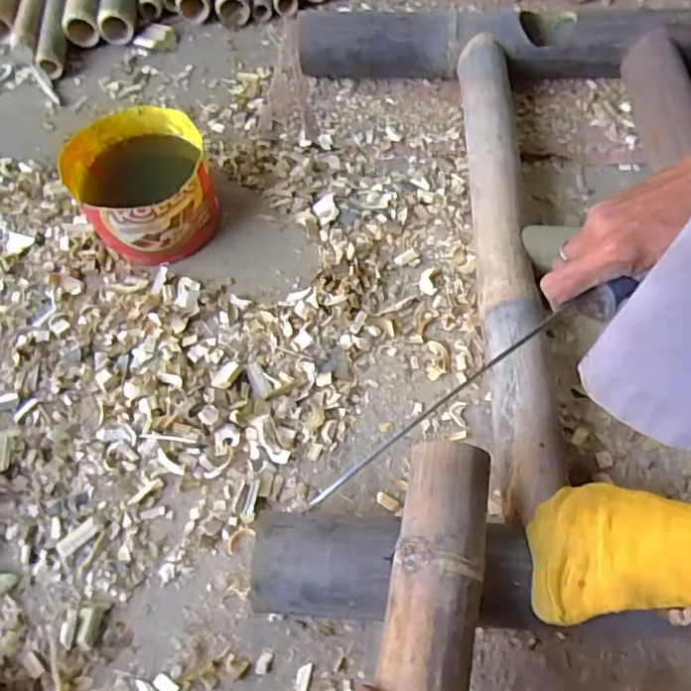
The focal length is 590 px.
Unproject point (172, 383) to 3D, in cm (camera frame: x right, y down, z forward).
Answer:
(-17.1, 3.8, 58.1)

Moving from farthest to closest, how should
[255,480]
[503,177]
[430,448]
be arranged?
[503,177] → [255,480] → [430,448]

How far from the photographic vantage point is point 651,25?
2.250ft

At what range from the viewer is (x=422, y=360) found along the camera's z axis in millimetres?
594

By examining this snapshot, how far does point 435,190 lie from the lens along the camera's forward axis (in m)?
0.688

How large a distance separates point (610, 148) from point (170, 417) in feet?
1.922

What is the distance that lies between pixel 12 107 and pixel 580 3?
0.782 meters

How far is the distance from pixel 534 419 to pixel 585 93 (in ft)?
1.534

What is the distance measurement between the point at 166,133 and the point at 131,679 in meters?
0.549

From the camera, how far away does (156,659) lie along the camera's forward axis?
47.7cm

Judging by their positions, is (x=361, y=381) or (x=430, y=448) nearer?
(x=430, y=448)

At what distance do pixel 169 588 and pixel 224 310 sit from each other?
10.81 inches

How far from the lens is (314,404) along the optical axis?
1.883ft

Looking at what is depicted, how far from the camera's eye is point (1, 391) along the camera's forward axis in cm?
58.5

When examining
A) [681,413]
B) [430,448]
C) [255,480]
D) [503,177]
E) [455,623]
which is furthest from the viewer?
[503,177]

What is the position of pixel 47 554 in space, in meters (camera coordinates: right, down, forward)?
(-0.259, 0.182, 0.512)

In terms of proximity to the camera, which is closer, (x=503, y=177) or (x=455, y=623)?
(x=455, y=623)

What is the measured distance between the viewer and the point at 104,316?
0.627 meters

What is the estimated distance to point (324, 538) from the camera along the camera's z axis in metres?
0.452

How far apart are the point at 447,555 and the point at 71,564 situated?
330mm

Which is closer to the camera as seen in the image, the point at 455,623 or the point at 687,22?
the point at 455,623

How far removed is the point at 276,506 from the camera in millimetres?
534

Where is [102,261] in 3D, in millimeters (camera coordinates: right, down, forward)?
(-272, -94, 659)
